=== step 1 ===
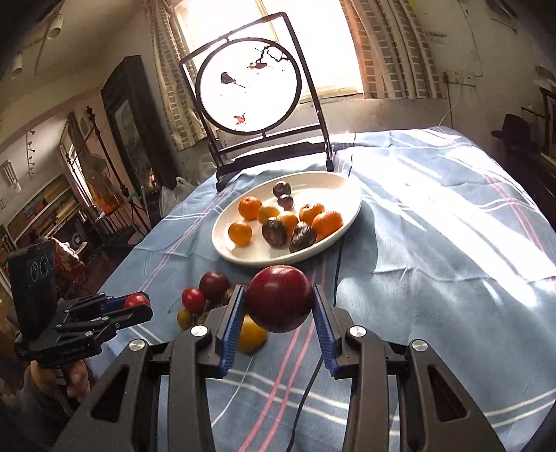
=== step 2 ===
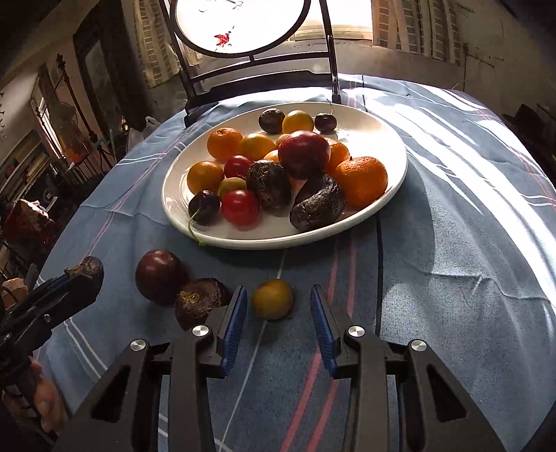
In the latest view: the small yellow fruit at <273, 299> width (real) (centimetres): 2.5
